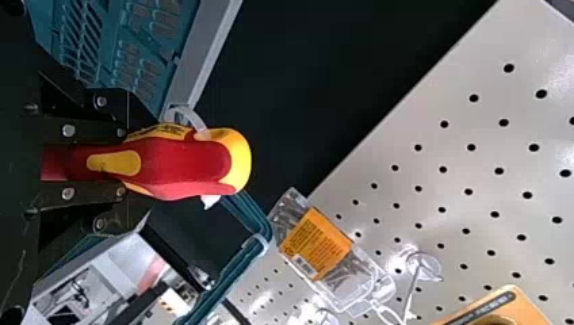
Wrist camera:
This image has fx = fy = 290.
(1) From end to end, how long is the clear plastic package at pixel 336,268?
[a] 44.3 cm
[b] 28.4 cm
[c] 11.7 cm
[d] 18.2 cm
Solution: c
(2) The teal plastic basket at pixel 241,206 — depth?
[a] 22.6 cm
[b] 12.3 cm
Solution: a
